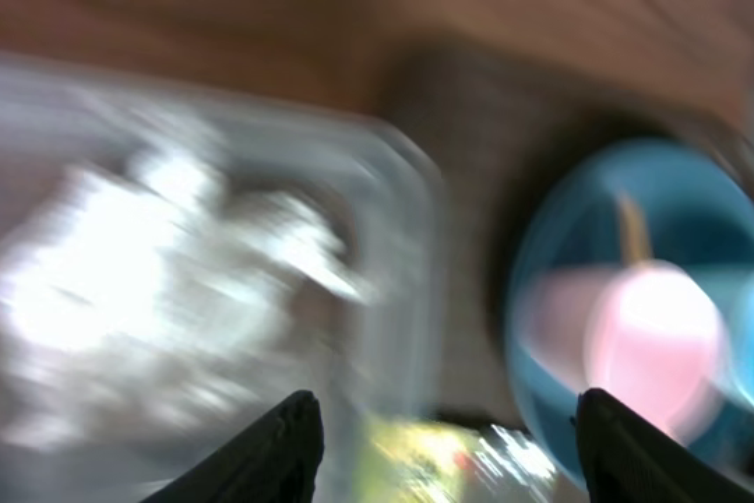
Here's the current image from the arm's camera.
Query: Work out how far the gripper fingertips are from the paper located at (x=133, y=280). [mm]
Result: Distance is 177 millimeters.
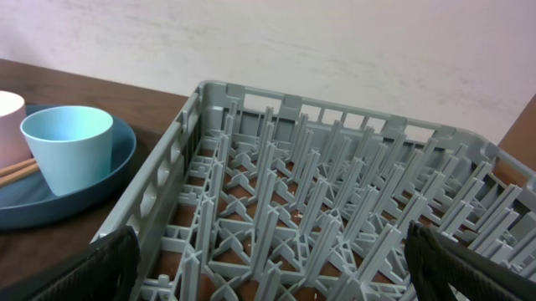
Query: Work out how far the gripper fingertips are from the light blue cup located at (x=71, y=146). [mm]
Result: Distance is 237 millimeters.
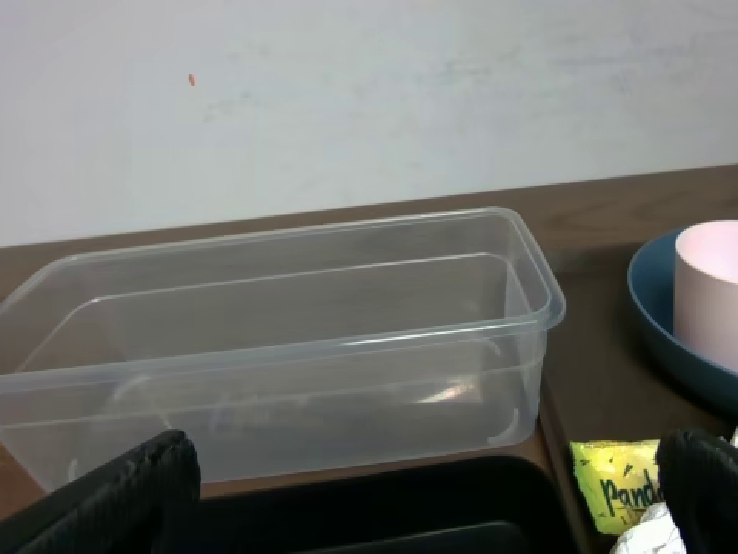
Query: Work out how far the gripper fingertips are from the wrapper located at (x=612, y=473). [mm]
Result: Distance is 203 millimeters.
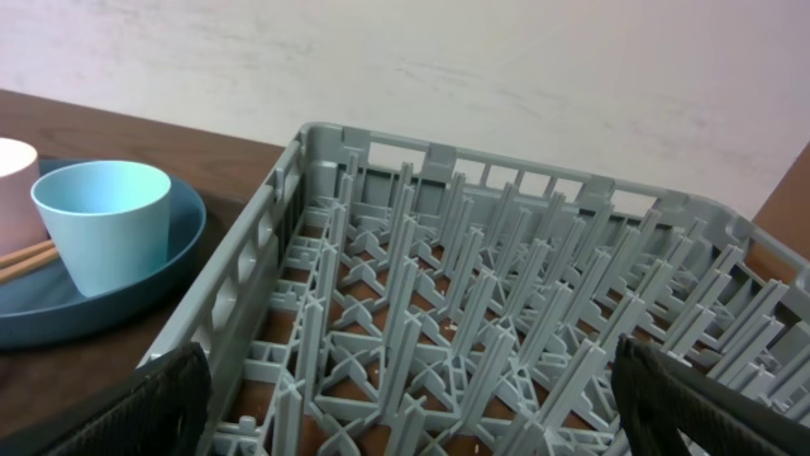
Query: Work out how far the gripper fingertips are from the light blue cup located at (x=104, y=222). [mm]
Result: Distance is 238 millimeters.
